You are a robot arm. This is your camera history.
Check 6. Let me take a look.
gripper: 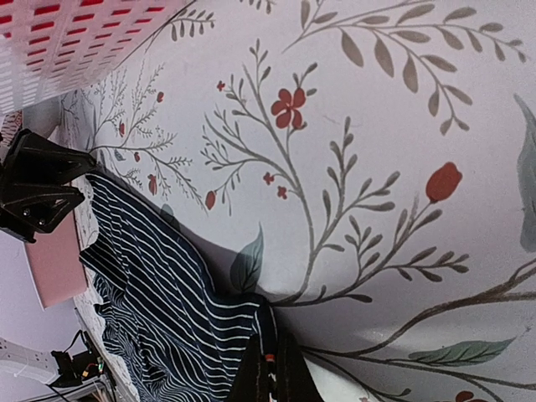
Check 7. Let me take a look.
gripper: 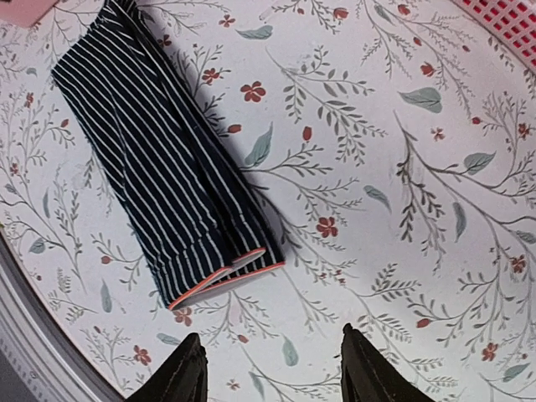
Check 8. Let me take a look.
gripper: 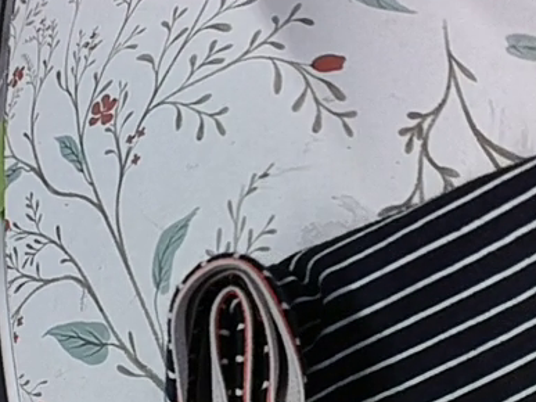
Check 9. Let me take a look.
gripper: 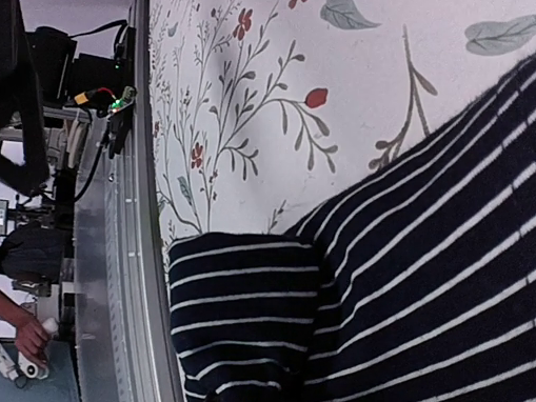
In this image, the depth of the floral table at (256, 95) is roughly 154 mm.
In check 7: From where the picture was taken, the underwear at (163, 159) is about 174 mm away.
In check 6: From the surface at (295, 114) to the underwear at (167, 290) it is 123 mm.
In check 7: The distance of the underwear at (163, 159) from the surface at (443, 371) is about 261 mm.
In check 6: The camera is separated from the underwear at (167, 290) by 151 mm.
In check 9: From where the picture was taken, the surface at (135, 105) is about 349 mm away.
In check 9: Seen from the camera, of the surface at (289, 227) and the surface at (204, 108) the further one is the surface at (204, 108).
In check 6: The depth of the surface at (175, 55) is 115 mm.
